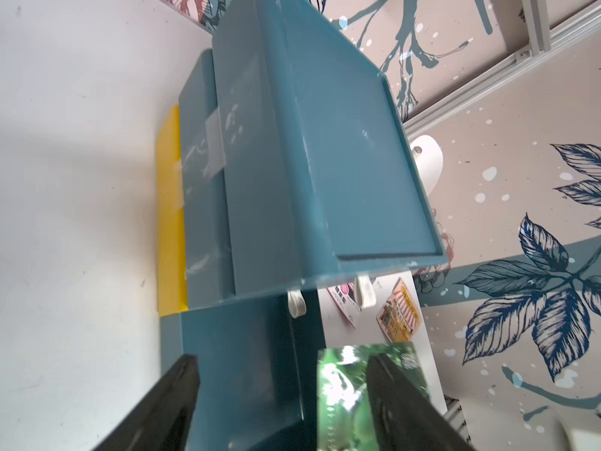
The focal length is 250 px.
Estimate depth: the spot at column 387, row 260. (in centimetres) 15.7 cm
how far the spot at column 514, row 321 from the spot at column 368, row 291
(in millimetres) 652 mm
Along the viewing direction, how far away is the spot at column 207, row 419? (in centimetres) 25.9 cm
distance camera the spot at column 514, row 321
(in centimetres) 63.8 cm
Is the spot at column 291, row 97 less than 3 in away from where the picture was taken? No
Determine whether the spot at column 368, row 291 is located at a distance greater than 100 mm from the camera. Yes
